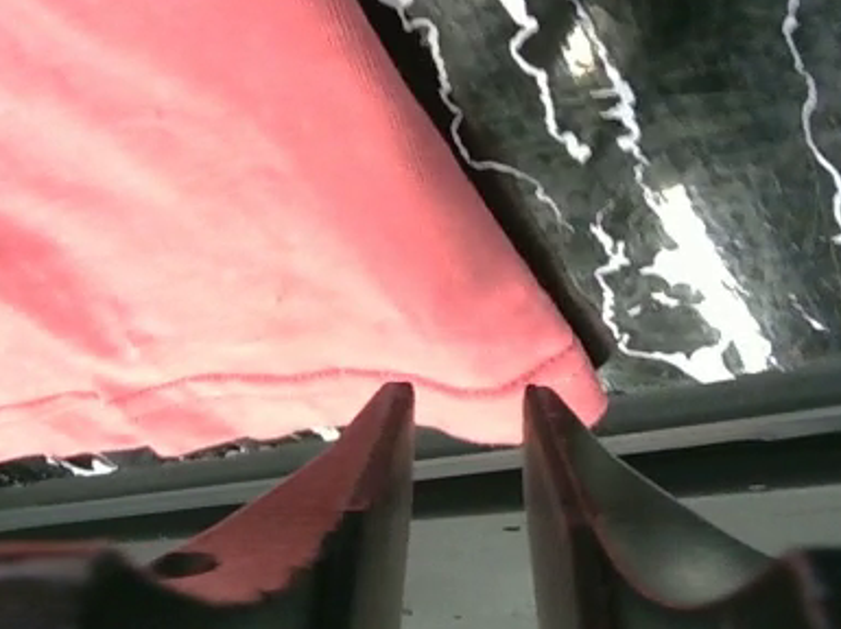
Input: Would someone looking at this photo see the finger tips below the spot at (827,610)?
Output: no
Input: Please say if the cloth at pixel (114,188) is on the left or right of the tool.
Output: left
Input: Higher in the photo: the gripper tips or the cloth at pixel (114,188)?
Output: the cloth at pixel (114,188)
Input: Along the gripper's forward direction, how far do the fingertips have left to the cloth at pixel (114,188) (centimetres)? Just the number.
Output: 4.3
